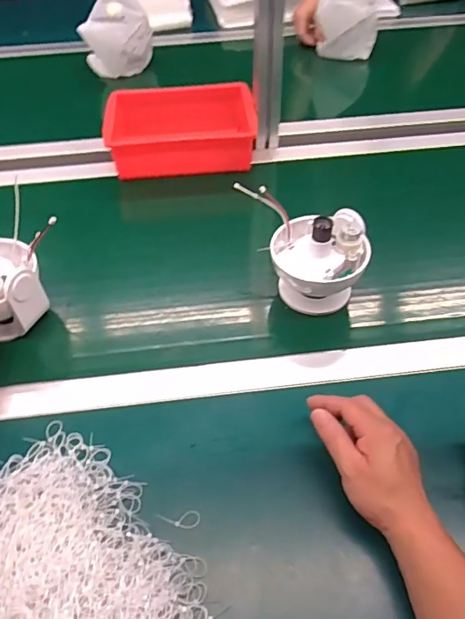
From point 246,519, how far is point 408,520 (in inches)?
5.86

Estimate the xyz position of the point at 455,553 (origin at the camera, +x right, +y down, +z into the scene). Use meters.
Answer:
(0.174, 0.190, 0.386)

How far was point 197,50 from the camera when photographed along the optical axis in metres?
1.205

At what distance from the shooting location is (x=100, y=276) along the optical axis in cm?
76.3

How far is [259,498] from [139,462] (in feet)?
0.413

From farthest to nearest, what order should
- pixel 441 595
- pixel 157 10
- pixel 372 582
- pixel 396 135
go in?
pixel 157 10 > pixel 396 135 > pixel 372 582 > pixel 441 595

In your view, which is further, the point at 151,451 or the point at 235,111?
the point at 235,111

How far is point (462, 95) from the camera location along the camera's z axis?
123.2cm

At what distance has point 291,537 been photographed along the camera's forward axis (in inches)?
18.06

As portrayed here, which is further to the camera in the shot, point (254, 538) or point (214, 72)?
point (214, 72)

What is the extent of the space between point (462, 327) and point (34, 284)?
514 mm

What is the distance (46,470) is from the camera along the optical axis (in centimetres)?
48.7

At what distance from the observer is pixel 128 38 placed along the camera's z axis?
0.983m

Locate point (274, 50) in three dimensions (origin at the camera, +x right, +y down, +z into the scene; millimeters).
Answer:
(62, -384, 735)

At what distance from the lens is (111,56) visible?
983 millimetres

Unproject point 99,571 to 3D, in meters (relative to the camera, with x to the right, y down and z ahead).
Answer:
(-0.112, 0.220, 0.417)

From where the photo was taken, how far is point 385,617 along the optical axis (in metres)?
0.410

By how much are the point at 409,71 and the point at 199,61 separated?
0.629 meters

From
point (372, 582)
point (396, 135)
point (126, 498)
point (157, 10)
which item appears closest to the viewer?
point (372, 582)

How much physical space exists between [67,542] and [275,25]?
702 millimetres

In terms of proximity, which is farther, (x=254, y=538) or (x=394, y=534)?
(x=254, y=538)

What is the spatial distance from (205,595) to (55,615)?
122mm

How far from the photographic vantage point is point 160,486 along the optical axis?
488mm
